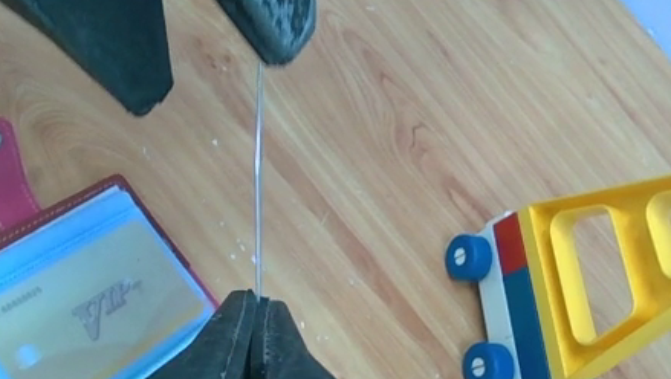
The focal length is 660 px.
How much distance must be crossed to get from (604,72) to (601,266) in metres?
0.196

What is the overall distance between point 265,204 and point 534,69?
281mm

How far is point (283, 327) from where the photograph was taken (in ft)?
0.382

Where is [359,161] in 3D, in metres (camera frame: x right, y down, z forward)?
(0.014, -0.016, 0.395)

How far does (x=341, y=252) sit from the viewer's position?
0.359 metres

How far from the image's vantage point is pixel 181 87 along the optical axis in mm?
356

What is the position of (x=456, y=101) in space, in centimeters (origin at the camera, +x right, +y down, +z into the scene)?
(8.2, -6.0, 46.4)

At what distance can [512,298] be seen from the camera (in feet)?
1.181

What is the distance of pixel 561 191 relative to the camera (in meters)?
0.476

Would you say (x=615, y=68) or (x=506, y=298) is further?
(x=615, y=68)

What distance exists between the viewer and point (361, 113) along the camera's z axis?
41.4 centimetres

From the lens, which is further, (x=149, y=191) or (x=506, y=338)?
(x=506, y=338)

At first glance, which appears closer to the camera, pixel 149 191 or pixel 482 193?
pixel 149 191

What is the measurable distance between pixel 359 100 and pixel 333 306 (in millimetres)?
142

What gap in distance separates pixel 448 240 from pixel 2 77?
0.261 metres

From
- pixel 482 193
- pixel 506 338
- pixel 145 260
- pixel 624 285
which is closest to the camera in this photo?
pixel 145 260

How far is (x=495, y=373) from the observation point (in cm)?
34.3

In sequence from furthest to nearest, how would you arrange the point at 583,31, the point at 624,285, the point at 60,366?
the point at 583,31, the point at 624,285, the point at 60,366

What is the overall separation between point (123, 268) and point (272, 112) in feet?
0.450

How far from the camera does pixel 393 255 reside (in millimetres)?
376

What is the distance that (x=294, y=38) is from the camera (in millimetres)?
120

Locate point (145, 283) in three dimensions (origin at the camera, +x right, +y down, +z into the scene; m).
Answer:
(-0.085, 0.042, 0.286)

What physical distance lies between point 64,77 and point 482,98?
0.936 feet
